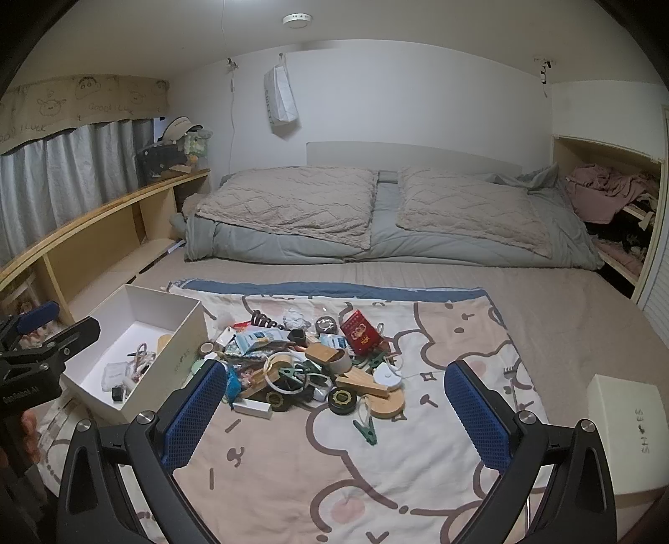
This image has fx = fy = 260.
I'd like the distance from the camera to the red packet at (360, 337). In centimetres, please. 49.5 cm
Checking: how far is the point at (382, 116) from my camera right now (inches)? 40.5 in
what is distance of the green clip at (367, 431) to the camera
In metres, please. 0.353 m
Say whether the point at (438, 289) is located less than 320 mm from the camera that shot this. no
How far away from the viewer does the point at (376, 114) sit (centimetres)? 102.3 cm
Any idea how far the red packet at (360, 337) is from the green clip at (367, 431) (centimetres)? 18.9 cm
